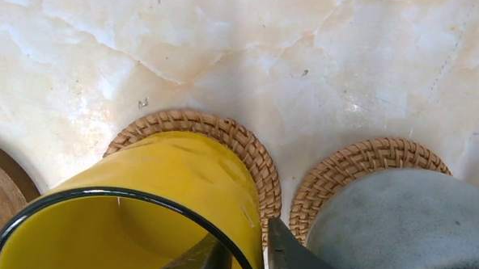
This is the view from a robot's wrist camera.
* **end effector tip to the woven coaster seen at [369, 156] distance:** 0.075 meters
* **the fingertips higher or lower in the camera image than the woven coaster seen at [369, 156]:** Lower
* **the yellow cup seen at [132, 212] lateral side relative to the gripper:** Left
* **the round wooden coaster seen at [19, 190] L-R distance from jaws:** 0.130 meters left
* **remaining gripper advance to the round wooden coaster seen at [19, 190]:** 0.028 meters
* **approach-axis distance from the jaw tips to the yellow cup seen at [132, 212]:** 0.018 meters
